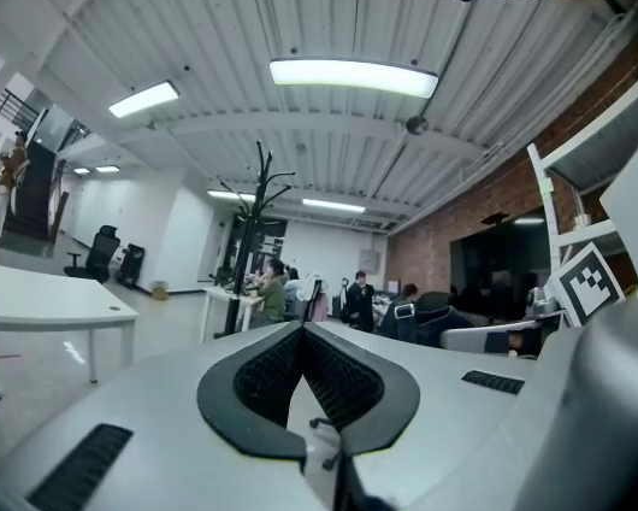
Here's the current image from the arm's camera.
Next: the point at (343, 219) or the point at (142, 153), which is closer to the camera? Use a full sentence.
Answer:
Of the point at (343, 219) and the point at (142, 153), nearest the camera position is the point at (142, 153).
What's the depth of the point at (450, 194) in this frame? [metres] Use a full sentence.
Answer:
From the viewpoint of this photo, the point at (450, 194) is 2.25 metres away.
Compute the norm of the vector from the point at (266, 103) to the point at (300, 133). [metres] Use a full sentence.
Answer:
As the crow flies, the point at (266, 103) to the point at (300, 133) is 0.61 metres.
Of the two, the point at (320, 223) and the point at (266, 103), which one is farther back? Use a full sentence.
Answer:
Of the point at (320, 223) and the point at (266, 103), the more remote from the camera is the point at (320, 223).
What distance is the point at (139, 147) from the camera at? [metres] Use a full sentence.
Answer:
The point at (139, 147) has a depth from the camera of 2.22 metres.
